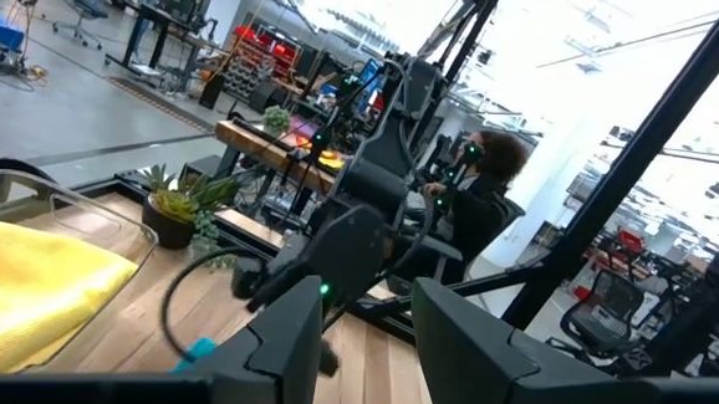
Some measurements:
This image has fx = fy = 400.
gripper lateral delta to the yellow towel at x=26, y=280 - Left by 27 centimeters
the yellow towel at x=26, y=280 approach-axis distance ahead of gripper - 20 centimeters
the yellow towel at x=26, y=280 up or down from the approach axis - Down
